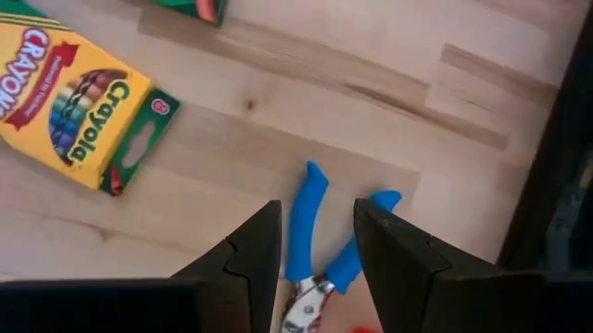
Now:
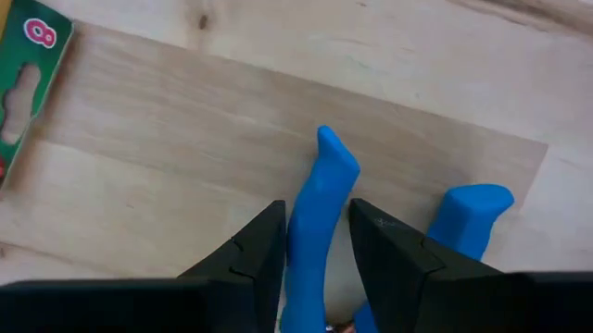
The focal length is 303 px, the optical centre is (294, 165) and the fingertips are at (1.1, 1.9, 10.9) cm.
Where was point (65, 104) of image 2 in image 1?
[167, 145]
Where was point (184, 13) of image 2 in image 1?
[241, 101]
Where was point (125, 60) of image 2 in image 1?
[206, 123]
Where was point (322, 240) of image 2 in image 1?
[309, 218]
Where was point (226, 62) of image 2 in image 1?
[261, 126]
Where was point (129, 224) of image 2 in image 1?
[193, 215]
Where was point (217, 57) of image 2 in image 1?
[257, 124]
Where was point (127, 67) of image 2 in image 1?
[206, 126]
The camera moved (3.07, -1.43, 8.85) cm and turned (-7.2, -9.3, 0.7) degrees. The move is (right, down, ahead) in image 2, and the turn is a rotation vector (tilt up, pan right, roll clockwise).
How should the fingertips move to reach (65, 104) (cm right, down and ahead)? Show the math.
Match in image 1: (167, 145)
Lens distortion: small
Without the rotation = (167, 145) rotated by (7.2, 9.3, -0.7) degrees = (220, 109)
Disparity in x = 220 - 65 = 155 px
Pixels from centre = 220 - 294 = -74 px
Depth = (focal length * move right - pixels from centre * move ahead) / disparity = (303 * 3.07 - (-74) * 8.85) / 155 = (930.21 - (-654.9)) / 155 = 1585.11 / 155 = 10.2 cm
Right of the camera = (x - centre x) * depth / focal length = (65 - 294) * 10.2 / 303 = -7.7 cm
Down from the camera = (y - centre y) * depth / focal length = (104 - 165) * 10.2 / 303 = -2.1 cm
Offset = (right, down, depth) - fingertips = (-7.7, -2.1, 10.2) - (1.1, 1.9, 10.9) = (-8.8, -4.0, -0.7) cm
Is that point where the fingertips would close? no
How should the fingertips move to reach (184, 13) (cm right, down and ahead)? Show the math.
Match in image 1: (241, 101)
Lens distortion: small
Without the rotation = (241, 101) rotated by (7.2, 9.3, -0.7) degrees = (289, 62)
Disparity in x = 289 - 184 = 105 px
Pixels from centre = 289 - 294 = -5 px
Depth = (focal length * move right - pixels from centre * move ahead) / disparity = (303 * 3.07 - (-5) * 8.85) / 105 = (930.21 - (-44.25)) / 105 = 974.46 / 105 = 9.3 cm
Right of the camera = (x - centre x) * depth / focal length = (184 - 294) * 9.3 / 303 = -3.4 cm
Down from the camera = (y - centre y) * depth / focal length = (13 - 165) * 9.3 / 303 = -4.7 cm
Offset = (right, down, depth) - fingertips = (-3.4, -4.7, 9.3) - (1.1, 1.9, 10.9) = (-4.5, -6.6, -1.6) cm
Is that point where the fingertips would close? no
